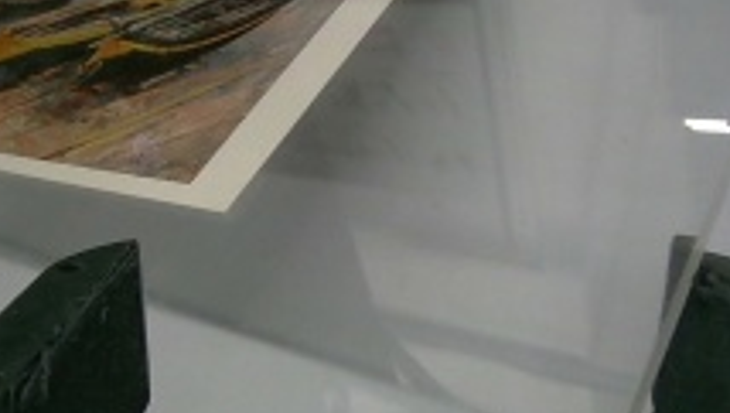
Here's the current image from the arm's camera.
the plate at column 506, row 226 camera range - 6.4 inches.
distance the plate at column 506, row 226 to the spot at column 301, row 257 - 2.0 inches.
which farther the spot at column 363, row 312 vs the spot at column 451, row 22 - The spot at column 451, row 22.
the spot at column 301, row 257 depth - 7.2 inches.
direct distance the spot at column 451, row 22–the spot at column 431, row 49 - 0.4 inches.
